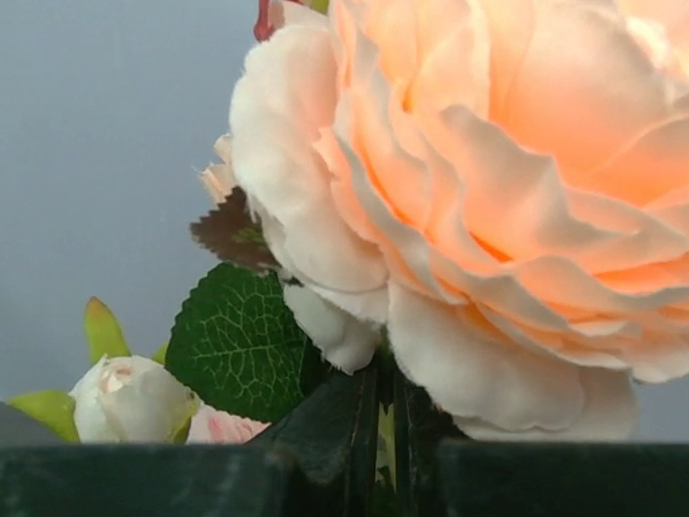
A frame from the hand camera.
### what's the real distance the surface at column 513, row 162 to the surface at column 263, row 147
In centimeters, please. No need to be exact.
Approximately 4 centimeters.

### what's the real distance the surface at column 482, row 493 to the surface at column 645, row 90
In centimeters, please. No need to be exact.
Approximately 6 centimeters.

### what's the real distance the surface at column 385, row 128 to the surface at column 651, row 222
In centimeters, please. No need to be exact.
Approximately 4 centimeters.

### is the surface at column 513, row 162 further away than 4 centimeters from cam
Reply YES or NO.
YES.

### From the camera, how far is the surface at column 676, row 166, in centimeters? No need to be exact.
Approximately 8 centimeters.

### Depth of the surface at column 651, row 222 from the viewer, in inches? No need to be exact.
Approximately 3 inches.

